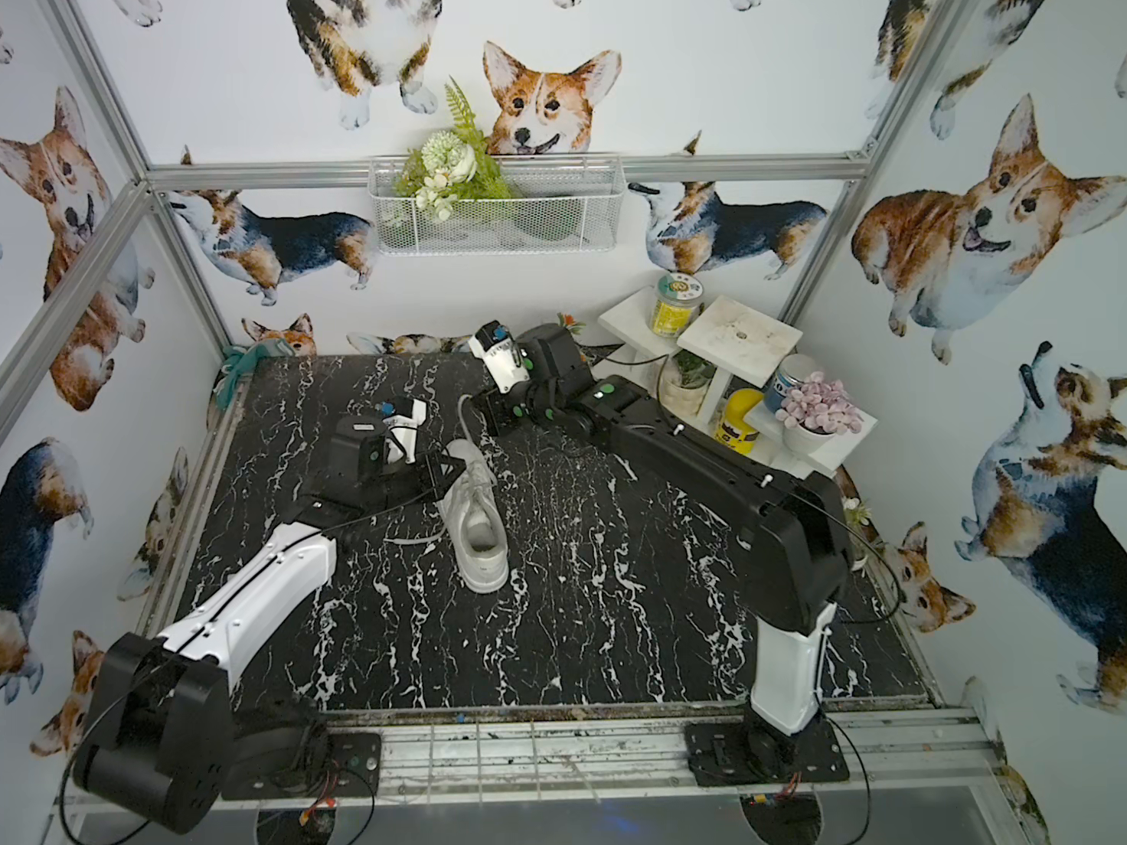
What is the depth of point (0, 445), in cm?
61.7
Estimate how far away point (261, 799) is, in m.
0.727
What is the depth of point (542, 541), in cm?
96.3
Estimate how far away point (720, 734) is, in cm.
76.8
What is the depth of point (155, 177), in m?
0.937
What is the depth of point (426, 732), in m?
0.783
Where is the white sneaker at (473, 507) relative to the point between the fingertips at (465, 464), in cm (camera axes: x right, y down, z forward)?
1.1, 7.5, 7.4
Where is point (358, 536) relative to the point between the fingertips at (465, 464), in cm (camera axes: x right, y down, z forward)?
-11.3, 6.0, -18.9
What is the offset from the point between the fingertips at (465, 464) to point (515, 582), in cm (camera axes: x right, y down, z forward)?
7.8, 19.7, 9.1
